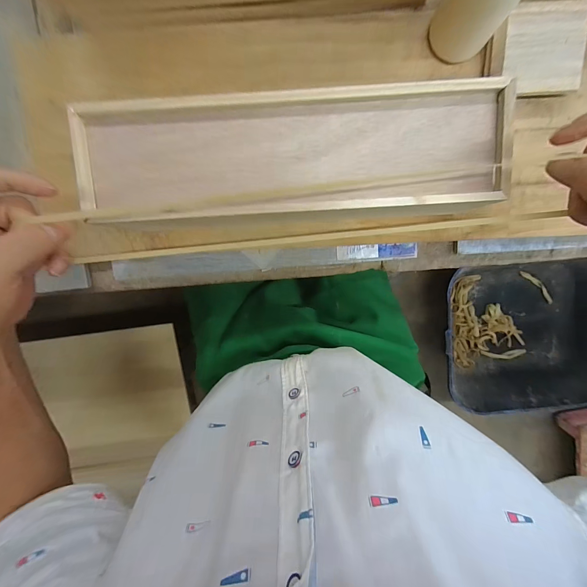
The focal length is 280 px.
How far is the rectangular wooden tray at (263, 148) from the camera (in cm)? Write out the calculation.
Edge pixels: (74, 168), (511, 140)
Real span ≈ 39.6 cm
Span in the image = sqrt((511 - 74)^2 + (168 - 140)^2) = 438 px
Depth = focal length * real span / span in the image = 280 * 39.6 / 438 = 25.3 cm
